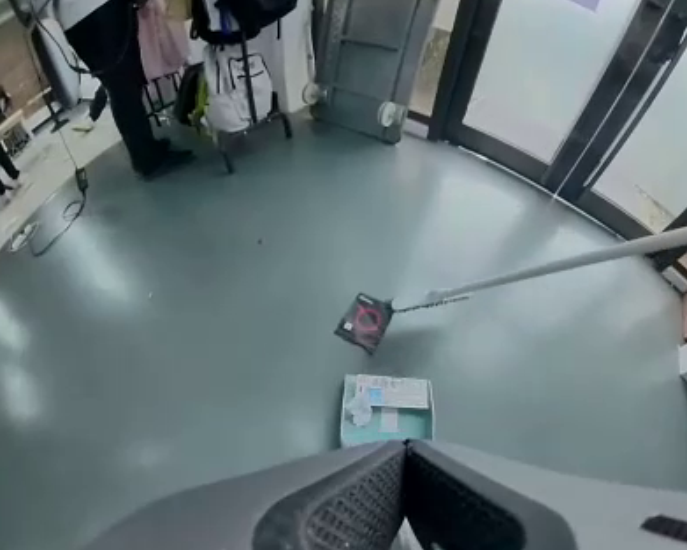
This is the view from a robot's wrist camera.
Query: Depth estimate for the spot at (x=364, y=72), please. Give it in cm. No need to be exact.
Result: around 141 cm
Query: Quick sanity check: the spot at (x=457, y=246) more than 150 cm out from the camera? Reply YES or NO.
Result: NO
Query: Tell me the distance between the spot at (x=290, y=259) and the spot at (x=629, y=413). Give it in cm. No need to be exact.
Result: around 150 cm
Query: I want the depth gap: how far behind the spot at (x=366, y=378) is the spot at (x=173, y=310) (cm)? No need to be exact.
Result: around 20 cm
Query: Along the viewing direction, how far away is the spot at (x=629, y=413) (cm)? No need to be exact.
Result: around 56 cm
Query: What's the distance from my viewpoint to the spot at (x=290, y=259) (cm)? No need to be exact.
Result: around 103 cm
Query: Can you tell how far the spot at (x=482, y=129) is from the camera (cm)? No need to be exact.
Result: around 143 cm
